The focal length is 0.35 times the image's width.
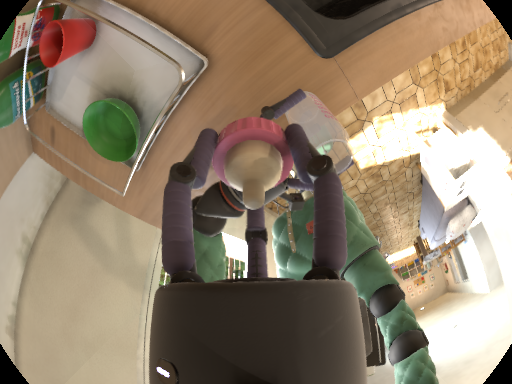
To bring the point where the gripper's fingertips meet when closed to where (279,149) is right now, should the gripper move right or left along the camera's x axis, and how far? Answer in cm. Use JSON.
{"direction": "right", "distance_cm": 1.8}

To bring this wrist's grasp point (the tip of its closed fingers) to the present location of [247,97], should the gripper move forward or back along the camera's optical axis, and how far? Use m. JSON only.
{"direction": "forward", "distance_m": 0.116}

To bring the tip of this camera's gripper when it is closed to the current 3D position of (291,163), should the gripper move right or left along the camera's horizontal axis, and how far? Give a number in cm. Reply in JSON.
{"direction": "right", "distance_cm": 2.8}

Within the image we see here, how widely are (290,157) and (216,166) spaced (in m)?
0.052

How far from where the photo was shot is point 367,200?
6.462ft

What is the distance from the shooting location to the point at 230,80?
22.2cm

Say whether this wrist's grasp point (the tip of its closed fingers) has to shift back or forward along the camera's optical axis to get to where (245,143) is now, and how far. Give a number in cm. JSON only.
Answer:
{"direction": "back", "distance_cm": 2.0}

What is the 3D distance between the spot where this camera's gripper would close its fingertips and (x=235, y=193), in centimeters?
12.4

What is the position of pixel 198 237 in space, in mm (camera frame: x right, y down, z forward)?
(-91, 72, 269)

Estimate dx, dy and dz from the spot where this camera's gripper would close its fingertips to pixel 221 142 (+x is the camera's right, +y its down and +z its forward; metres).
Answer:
(-0.020, -0.009, -0.018)

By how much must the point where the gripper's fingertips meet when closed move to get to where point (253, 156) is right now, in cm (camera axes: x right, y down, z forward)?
(0.1, 0.2, -2.4)

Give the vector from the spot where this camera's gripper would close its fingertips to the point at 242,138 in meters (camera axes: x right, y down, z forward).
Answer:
(-0.006, -0.011, -0.020)

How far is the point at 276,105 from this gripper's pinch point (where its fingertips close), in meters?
0.102

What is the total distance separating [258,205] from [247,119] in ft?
0.184

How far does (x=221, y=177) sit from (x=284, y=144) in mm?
53

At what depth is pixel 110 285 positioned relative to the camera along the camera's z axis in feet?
1.910

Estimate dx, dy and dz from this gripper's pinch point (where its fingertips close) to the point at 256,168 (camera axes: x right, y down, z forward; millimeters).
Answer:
(3, 9, -23)

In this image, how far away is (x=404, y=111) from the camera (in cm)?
104.6

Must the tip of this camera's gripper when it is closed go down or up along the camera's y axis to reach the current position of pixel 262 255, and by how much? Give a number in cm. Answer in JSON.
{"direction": "down", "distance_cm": 6.5}

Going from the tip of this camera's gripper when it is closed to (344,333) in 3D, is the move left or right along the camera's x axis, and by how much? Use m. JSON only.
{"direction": "right", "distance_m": 0.024}
